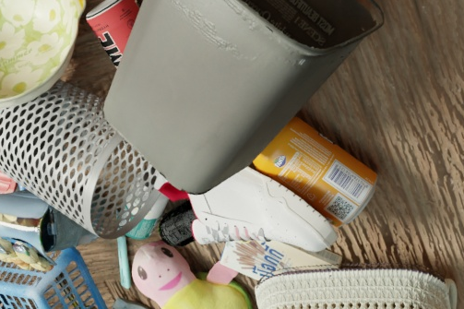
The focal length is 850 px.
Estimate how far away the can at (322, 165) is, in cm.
99.7
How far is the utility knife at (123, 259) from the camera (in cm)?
125.7
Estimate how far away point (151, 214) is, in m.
1.13
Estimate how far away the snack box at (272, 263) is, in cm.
113.4
